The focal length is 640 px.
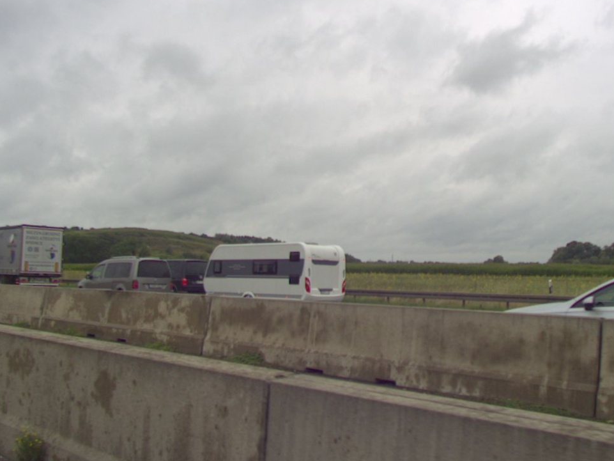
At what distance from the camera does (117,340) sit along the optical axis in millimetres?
11612

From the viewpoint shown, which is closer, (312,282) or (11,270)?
(312,282)

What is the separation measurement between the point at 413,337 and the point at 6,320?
38.3ft

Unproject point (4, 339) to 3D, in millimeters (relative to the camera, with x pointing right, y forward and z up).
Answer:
(-5893, 12811, -2069)

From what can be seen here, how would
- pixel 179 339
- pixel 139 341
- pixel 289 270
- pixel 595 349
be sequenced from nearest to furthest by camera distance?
pixel 595 349
pixel 179 339
pixel 139 341
pixel 289 270

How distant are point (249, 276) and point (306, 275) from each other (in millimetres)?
3085

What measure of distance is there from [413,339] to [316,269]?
15.6 meters

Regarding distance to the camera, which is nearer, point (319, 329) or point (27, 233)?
point (319, 329)

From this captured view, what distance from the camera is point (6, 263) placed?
4084 cm

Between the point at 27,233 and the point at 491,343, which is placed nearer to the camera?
the point at 491,343

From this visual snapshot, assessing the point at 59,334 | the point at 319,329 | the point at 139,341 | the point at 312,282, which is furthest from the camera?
the point at 312,282

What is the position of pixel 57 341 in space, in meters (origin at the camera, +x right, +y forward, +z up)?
(-4.70, 12.35, -2.06)

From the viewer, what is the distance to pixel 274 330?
8778 mm

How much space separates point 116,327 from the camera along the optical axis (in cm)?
1179

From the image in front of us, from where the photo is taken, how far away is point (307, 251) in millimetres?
23073

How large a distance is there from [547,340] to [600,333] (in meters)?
0.53

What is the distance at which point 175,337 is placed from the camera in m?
10.4

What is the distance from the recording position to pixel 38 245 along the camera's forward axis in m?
39.5

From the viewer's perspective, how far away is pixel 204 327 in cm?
992

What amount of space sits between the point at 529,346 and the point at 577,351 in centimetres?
48

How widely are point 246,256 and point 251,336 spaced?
1628 centimetres

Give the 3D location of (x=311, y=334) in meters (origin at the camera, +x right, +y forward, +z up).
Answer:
(0.07, 8.26, -1.31)

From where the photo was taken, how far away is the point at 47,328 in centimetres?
1365
